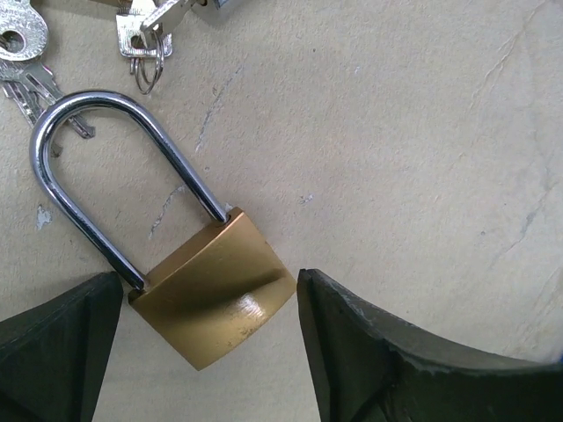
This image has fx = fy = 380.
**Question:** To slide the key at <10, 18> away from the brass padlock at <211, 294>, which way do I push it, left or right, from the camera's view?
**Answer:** Left

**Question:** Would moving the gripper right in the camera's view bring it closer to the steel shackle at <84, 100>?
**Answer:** No

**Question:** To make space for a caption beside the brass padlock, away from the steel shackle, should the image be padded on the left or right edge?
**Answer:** Right

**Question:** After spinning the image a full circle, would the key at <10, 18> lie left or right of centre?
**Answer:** Left

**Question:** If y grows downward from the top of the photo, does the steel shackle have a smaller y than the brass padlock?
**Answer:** Yes

